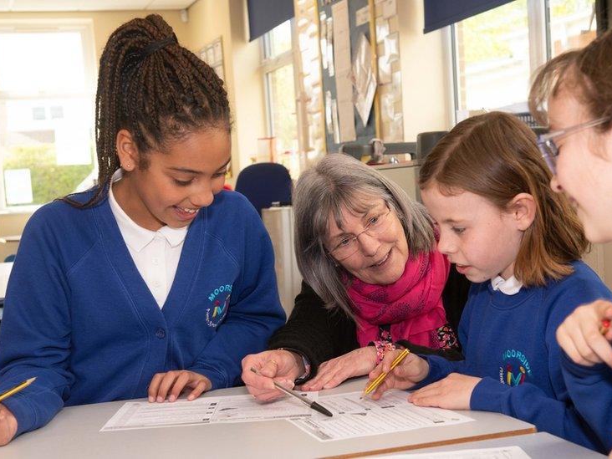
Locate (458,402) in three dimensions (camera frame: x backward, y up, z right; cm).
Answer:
(-125, -28, 24)

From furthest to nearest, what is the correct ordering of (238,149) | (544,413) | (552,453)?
1. (238,149)
2. (544,413)
3. (552,453)

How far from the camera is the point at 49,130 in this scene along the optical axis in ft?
29.1

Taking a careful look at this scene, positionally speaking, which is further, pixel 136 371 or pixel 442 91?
pixel 442 91

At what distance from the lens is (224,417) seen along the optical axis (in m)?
1.31

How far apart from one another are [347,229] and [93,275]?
575 mm

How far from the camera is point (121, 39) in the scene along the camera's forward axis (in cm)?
157

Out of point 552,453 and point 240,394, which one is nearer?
point 552,453

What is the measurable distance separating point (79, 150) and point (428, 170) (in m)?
7.95

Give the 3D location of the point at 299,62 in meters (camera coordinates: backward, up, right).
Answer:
(-6.59, 1.41, -0.05)

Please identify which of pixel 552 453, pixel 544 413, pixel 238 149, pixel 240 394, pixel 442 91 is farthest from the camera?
pixel 238 149

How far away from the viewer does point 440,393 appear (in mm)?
1282

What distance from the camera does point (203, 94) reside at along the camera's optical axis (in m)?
1.53

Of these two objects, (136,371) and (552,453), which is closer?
(552,453)

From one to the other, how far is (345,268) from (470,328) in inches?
16.3

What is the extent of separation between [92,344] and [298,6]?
531cm

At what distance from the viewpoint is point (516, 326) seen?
142 centimetres

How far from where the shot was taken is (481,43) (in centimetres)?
455

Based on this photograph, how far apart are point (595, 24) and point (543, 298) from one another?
1.58 metres

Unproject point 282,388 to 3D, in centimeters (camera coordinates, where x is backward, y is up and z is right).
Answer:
(-137, -28, -4)

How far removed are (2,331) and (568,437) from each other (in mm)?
1047

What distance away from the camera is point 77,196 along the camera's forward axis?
5.35 ft

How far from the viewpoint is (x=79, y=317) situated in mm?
1558
